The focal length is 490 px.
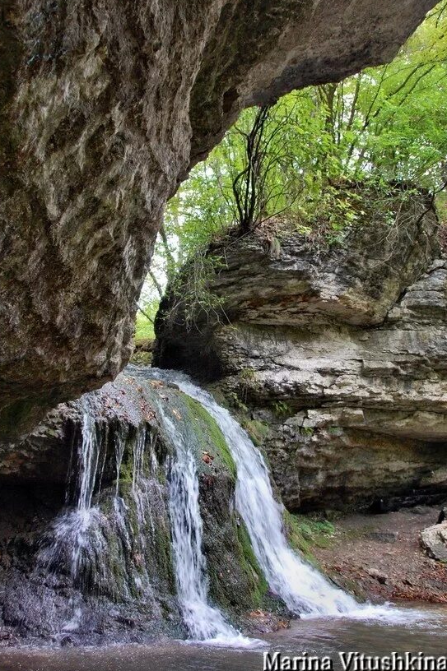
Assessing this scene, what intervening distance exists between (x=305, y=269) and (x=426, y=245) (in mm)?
3252

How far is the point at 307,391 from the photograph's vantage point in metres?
10.1

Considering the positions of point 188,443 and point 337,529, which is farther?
point 337,529

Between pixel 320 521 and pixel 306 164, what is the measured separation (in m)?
7.55

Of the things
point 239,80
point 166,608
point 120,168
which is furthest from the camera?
point 166,608

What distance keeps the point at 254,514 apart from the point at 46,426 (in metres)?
3.50

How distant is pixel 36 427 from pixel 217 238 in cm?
569

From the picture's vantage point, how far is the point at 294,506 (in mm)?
10429

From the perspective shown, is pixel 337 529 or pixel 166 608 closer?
pixel 166 608

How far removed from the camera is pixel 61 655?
4.22m

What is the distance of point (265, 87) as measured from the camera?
513cm

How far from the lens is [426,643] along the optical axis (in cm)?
494

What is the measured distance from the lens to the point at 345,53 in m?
5.19

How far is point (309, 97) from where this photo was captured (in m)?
9.16

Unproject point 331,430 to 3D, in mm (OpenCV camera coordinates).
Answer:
(2277, 2003, 10362)

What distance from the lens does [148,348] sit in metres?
14.9

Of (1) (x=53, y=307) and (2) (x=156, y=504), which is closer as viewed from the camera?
(1) (x=53, y=307)

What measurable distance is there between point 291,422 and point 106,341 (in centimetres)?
671

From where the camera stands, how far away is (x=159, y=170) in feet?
11.7

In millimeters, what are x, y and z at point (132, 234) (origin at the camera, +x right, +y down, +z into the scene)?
(-701, -775, 3712)

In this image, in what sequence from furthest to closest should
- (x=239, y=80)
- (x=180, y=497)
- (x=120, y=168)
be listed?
(x=180, y=497), (x=239, y=80), (x=120, y=168)

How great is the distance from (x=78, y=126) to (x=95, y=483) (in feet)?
15.7

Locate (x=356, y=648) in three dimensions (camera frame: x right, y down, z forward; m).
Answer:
(1.26, 2.95, 4.69)
